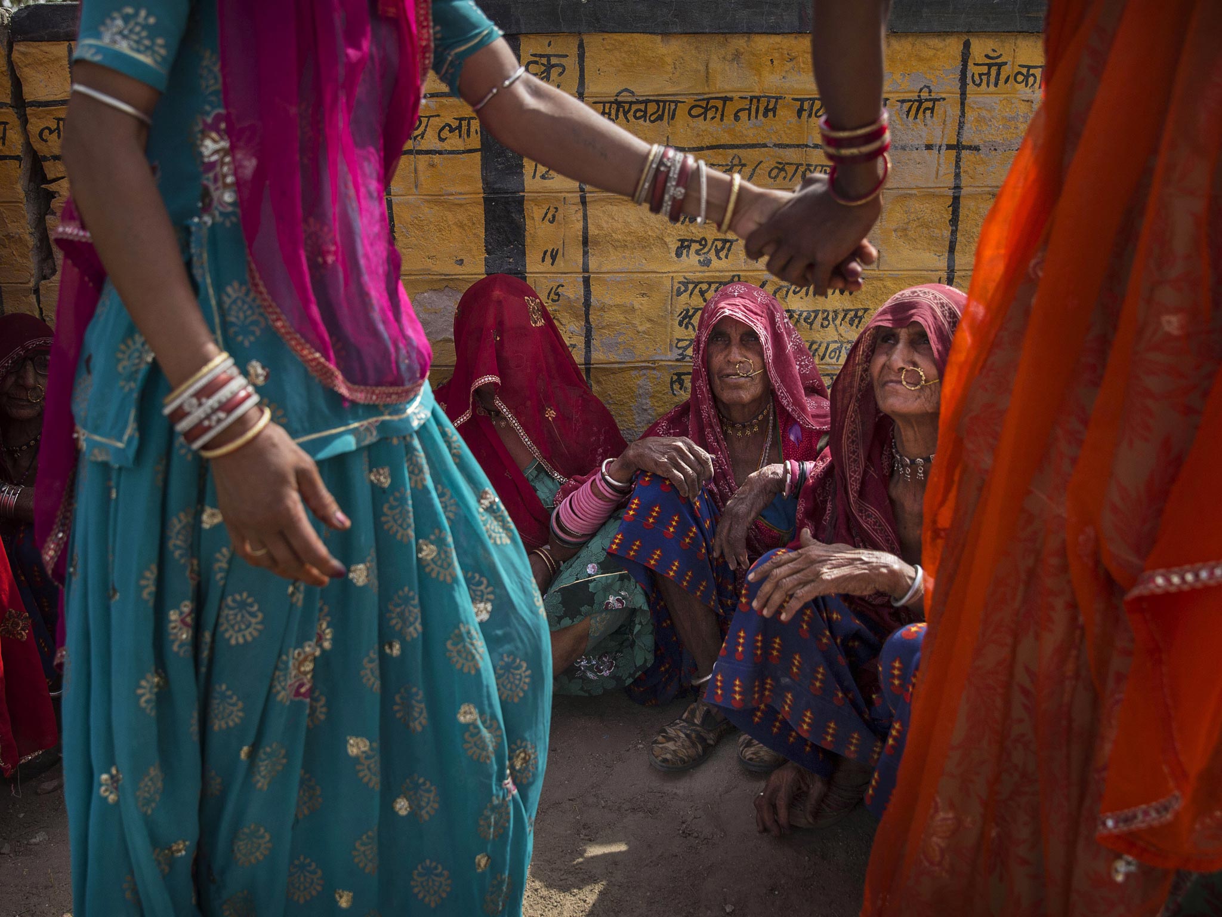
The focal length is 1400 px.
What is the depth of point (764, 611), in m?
1.85
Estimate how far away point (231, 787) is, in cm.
125.3
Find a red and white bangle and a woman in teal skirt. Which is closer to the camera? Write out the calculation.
Red and white bangle: at (210, 402), depth ≈ 113.1 cm
Woman in teal skirt: at (537, 461), depth ≈ 249.2 cm
Comparison: 113.1 < 249.2
Closer: red and white bangle
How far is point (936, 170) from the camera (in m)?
2.73
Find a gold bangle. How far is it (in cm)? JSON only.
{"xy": [240, 439], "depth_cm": 113.3}
